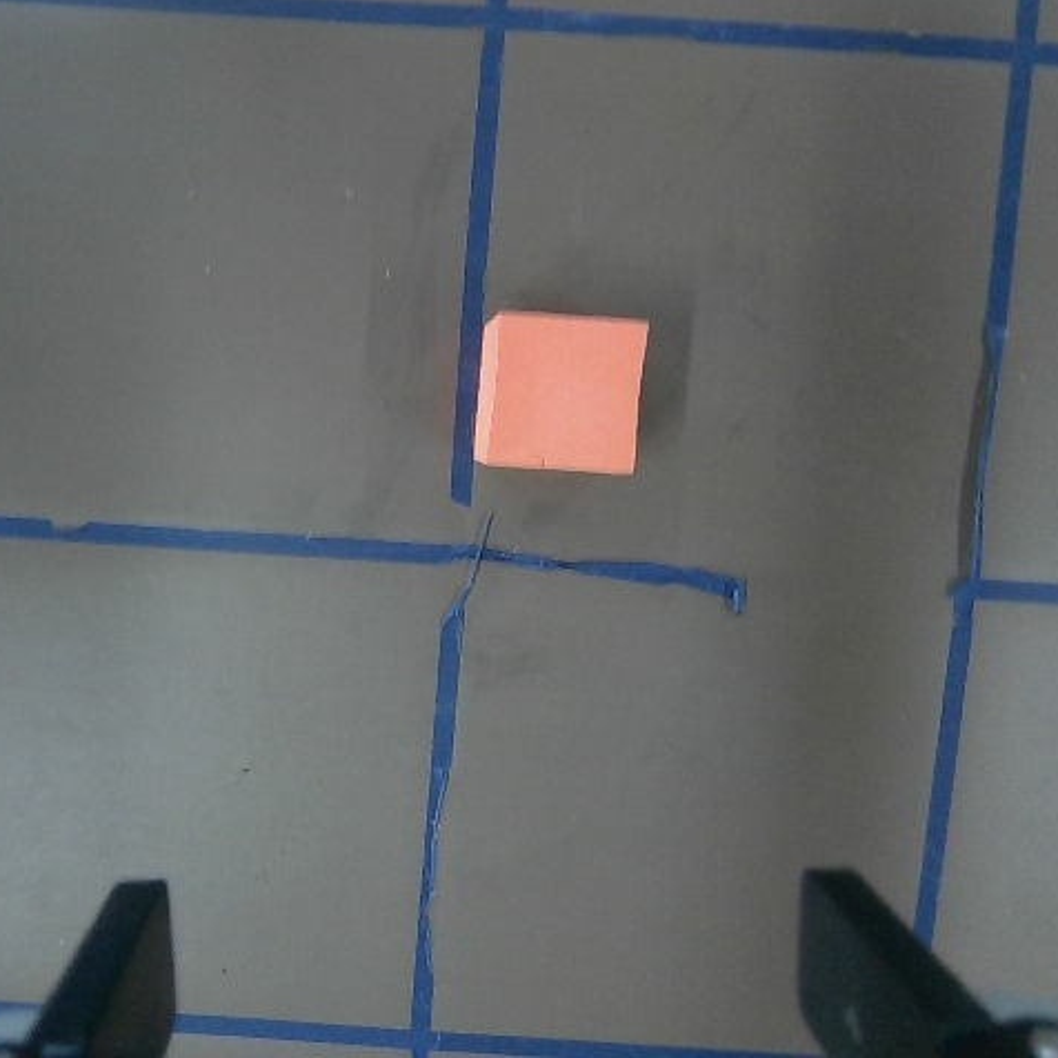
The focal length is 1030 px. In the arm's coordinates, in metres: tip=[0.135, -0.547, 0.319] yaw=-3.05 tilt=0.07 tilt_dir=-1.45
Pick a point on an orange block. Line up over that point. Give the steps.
Orange block: at (559, 401)
Where the gripper would land: (436, 624)
Gap right in the image ~ 0.050 m
Gap up in the image ~ 0.098 m
Image right, in the arm's axes = (cos(yaw), sin(yaw)) = (cos(-3.05), sin(-3.05)) = (-0.996, -0.091)
Image up, in the arm's axes = (-sin(yaw), cos(yaw)) = (0.091, -0.996)
Move = gap right * image right + gap up * image up = 0.050 * (-0.996, -0.091) + 0.098 * (0.091, -0.996) = (-0.041, -0.102) m
Target = tip + move = (0.135, -0.547) + (-0.041, -0.102) = (0.094, -0.649) m
Distance to move = sqrt((-0.041)**2 + (-0.102)**2) = 0.110 m
Lined up already (within 0.02 m)? 0.110 >= 0.02, so no
